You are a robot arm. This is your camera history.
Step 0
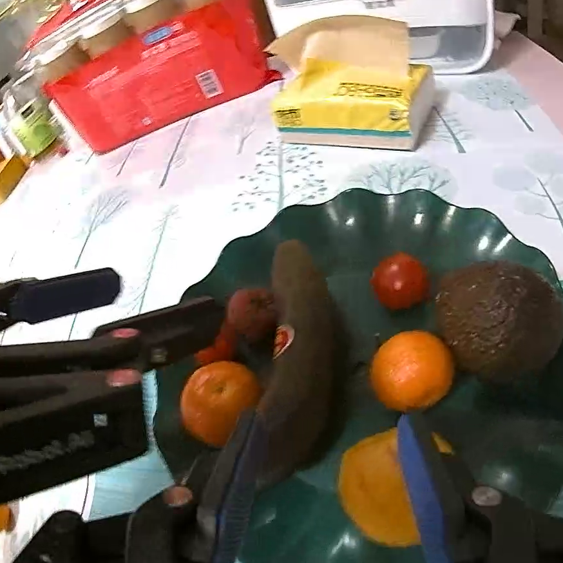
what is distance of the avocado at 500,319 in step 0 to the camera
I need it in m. Measured from the camera, the avocado at 500,319 in step 0 is 0.16 m away.
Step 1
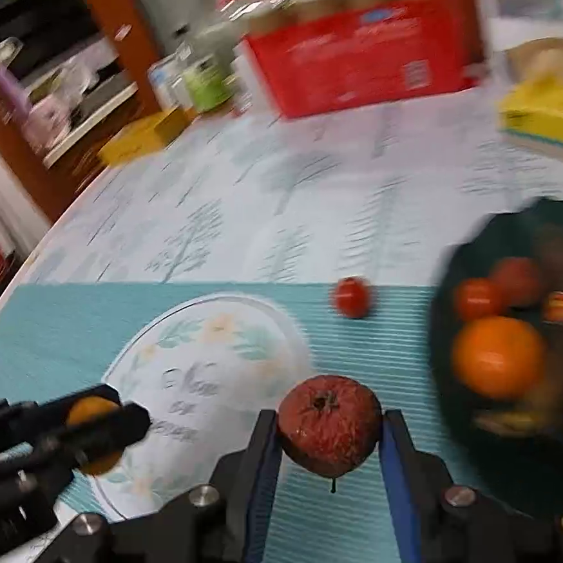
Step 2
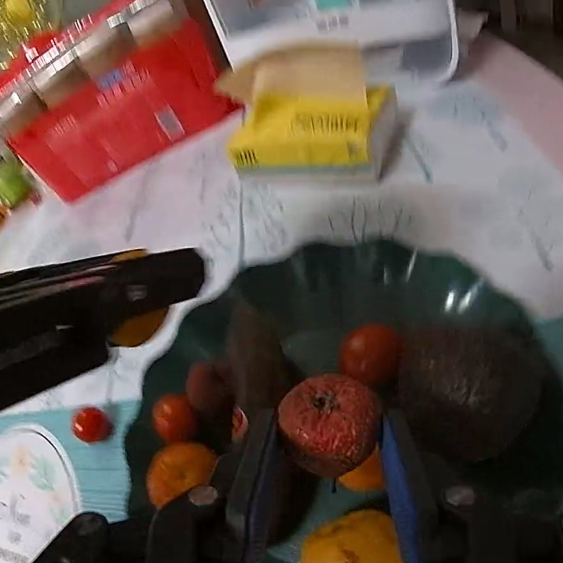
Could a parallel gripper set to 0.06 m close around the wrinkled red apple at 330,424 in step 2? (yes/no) yes
